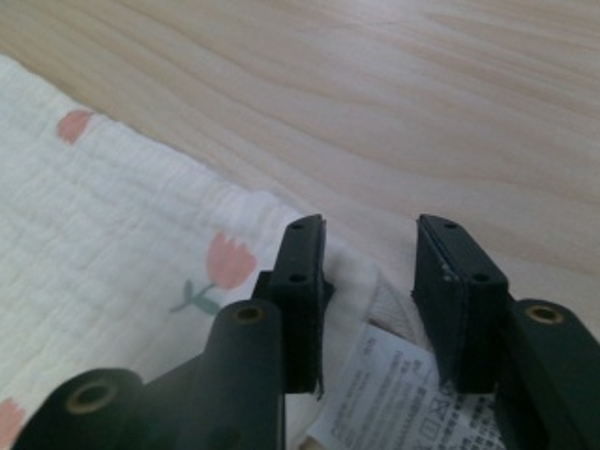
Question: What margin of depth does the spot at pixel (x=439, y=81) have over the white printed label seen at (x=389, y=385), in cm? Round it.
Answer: 4 centimetres

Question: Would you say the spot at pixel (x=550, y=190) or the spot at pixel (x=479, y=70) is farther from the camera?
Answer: the spot at pixel (x=479, y=70)

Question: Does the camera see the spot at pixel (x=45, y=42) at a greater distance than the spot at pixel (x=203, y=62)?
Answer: yes

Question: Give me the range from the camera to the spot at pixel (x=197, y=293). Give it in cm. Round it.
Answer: 12 centimetres

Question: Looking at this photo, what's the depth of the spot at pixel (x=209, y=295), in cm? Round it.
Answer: 12 centimetres

